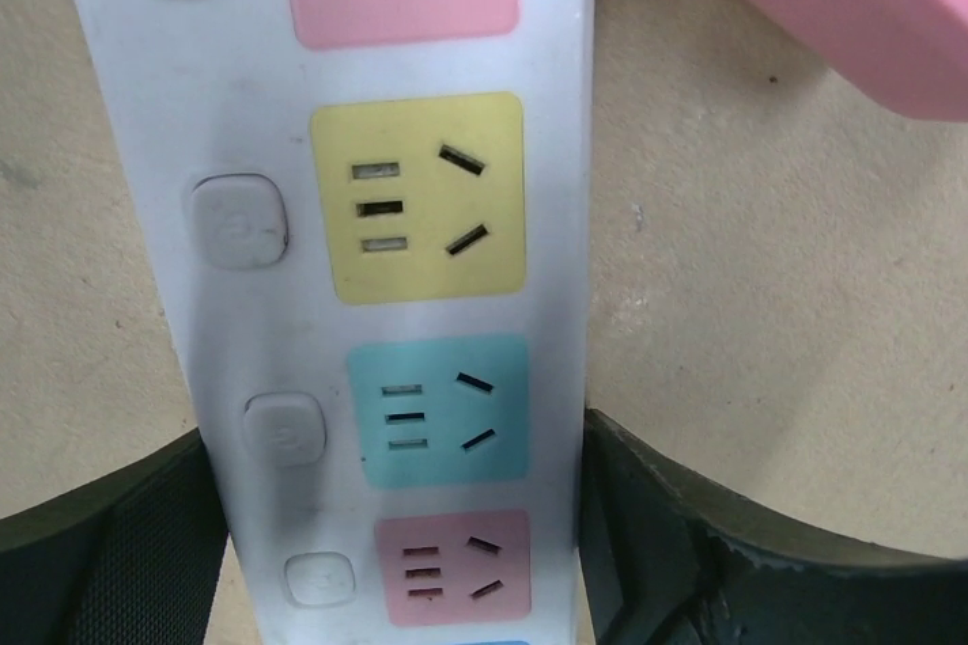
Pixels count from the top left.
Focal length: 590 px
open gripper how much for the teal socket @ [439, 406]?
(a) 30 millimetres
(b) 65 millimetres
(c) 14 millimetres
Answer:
a
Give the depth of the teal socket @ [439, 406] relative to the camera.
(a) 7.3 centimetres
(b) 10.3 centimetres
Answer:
b
